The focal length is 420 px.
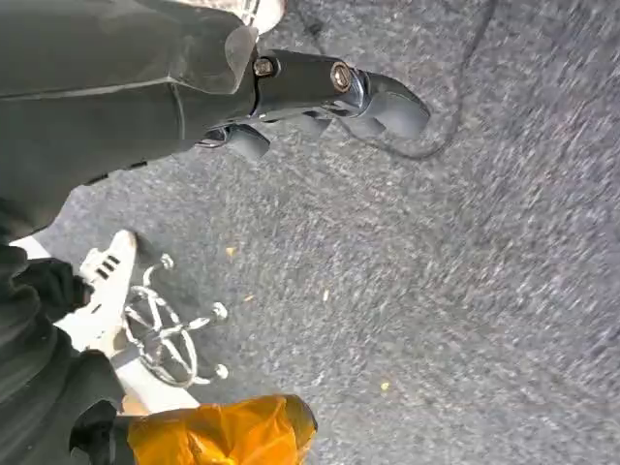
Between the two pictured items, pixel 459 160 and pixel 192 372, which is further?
pixel 192 372

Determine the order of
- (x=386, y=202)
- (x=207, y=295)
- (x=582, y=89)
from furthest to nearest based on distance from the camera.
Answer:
(x=207, y=295)
(x=386, y=202)
(x=582, y=89)

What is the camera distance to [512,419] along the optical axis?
757mm

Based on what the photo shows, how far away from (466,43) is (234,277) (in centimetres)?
75.1

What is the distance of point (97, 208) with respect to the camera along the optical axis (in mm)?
1385

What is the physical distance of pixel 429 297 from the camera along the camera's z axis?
773 mm

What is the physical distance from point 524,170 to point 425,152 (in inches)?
5.90

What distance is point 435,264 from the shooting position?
0.74m

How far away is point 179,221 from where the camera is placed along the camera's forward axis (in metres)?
1.14

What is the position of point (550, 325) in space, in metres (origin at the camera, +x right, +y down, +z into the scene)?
(0.382, 0.147, 0.660)

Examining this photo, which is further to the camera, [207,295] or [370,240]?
[207,295]

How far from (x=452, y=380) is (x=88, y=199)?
124.2cm

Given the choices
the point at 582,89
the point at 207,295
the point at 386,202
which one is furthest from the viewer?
the point at 207,295

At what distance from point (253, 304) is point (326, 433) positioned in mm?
390

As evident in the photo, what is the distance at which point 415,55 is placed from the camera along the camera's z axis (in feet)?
2.10

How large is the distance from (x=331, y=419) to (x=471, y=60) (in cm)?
87.5

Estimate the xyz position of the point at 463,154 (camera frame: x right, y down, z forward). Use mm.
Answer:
(238, -121, 650)

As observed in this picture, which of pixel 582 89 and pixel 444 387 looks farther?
pixel 444 387

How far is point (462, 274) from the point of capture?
71.8cm

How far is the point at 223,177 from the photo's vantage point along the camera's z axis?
981 millimetres

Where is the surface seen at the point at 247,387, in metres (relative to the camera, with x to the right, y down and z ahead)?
(-0.184, 0.457, 1.235)

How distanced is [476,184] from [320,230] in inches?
12.92

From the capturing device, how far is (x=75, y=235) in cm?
156.0
